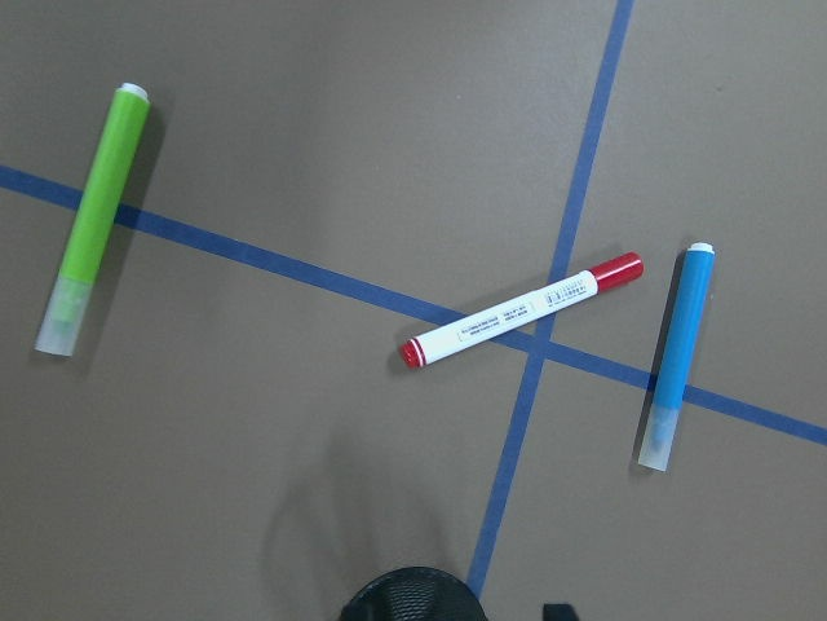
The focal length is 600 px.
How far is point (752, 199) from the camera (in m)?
0.369
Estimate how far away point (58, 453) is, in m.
0.282
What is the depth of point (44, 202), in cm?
28.8
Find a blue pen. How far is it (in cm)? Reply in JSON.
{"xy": [699, 261], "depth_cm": 34.6}
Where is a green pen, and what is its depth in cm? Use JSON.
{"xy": [131, 102], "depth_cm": 28.5}
